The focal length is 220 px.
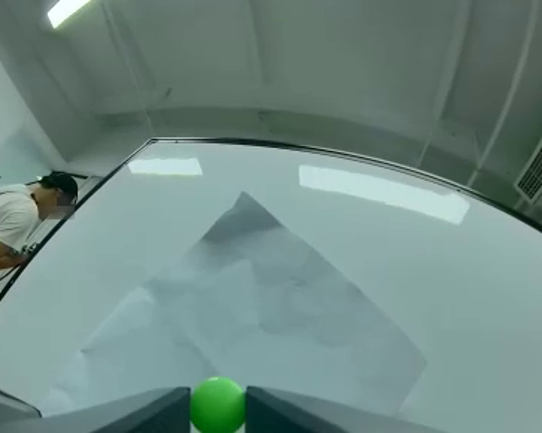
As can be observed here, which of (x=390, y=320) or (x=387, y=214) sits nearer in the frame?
(x=390, y=320)

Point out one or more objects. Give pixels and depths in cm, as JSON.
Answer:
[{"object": "small round green magnet", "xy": [220, 403], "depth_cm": 8.1}]

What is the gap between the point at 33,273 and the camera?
0.761 ft

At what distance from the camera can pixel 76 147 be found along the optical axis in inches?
101.40

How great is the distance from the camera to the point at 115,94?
2.456m

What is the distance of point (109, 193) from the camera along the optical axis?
14.27 inches

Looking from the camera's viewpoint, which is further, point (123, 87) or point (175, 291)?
point (123, 87)

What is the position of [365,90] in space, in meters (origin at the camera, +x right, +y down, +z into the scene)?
(0.715, -0.953, 1.674)

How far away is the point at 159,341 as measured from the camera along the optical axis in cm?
16.6

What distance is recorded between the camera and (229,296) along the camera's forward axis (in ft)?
0.658

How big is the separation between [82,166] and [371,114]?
315.2 centimetres

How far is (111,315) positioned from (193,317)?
0.099 meters

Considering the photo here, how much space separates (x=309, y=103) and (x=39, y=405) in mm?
2216

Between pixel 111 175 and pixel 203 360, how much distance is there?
442mm

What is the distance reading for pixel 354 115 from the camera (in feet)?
6.035

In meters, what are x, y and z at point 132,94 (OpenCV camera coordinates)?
(-1.566, -1.584, 2.387)

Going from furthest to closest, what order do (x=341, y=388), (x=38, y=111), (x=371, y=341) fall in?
(x=38, y=111), (x=371, y=341), (x=341, y=388)

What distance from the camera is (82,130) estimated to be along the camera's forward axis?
8.565ft
